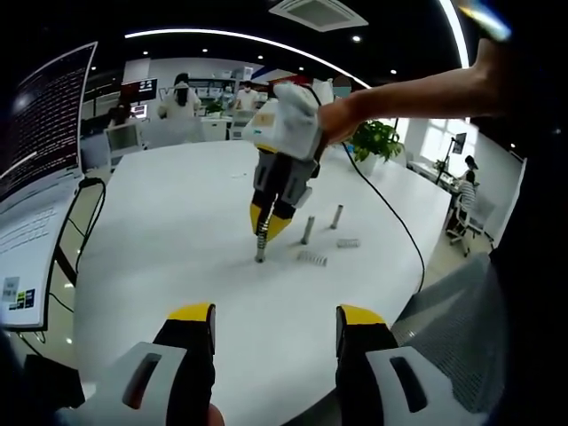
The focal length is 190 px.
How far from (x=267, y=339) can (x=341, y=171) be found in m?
0.829

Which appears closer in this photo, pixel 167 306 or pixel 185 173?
pixel 167 306

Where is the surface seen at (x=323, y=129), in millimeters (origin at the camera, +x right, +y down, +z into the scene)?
(55, -114, 208)

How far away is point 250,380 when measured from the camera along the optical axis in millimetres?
150

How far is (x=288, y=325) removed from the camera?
219 millimetres

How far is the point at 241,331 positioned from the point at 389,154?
3.301 ft

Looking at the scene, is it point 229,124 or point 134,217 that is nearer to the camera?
point 134,217

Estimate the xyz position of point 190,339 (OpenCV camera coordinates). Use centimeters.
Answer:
(-4.0, 5.4, 6.6)

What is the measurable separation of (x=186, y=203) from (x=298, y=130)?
0.355 m

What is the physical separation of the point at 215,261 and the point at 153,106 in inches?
142.47

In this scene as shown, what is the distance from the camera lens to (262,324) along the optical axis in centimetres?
21.5

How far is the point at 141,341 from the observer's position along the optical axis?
15.0 cm

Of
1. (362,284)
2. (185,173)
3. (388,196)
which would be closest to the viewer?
(362,284)

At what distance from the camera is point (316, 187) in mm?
621

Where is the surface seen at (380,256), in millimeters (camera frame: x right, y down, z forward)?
(218, 77, 360)

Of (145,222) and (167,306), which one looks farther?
(145,222)

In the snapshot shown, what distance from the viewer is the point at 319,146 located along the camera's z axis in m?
0.214

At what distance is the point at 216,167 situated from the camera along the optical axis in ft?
2.149

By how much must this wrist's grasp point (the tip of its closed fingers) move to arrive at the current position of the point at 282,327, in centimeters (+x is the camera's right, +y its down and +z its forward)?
(0.1, 7.8, 9.9)

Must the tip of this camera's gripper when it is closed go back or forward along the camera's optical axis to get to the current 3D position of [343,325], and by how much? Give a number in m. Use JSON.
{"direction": "back", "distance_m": 0.033}

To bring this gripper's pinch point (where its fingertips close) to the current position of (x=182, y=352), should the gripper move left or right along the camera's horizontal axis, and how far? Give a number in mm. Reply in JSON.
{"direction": "left", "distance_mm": 43}

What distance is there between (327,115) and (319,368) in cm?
31.3

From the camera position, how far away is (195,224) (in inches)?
14.18

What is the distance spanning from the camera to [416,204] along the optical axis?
2.314 feet

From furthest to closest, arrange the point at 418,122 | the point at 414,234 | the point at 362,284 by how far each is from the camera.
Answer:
the point at 418,122 → the point at 414,234 → the point at 362,284

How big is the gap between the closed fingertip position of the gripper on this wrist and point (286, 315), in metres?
0.135

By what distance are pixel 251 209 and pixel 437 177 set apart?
3212mm
